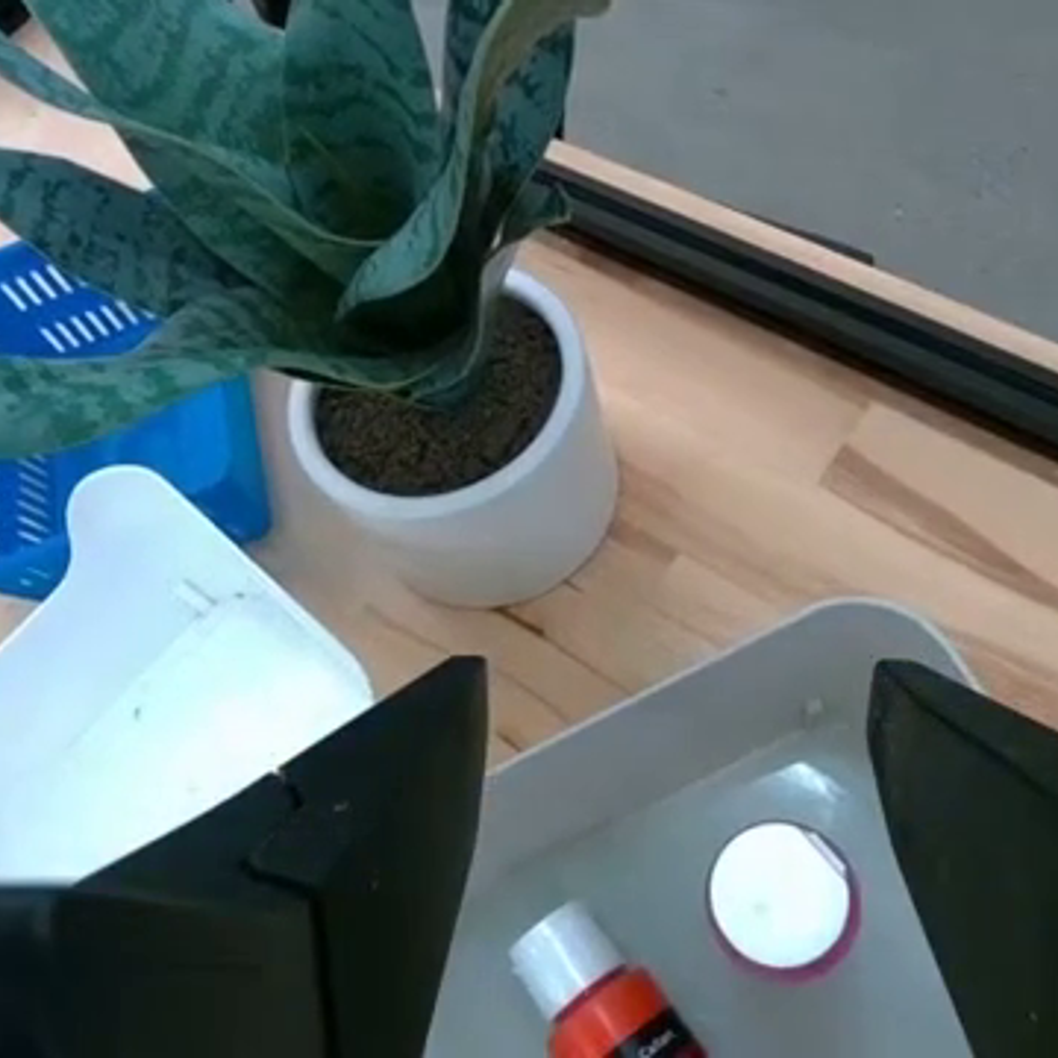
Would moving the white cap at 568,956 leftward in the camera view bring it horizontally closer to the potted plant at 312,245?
yes
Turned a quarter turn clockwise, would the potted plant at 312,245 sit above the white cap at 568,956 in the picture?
yes
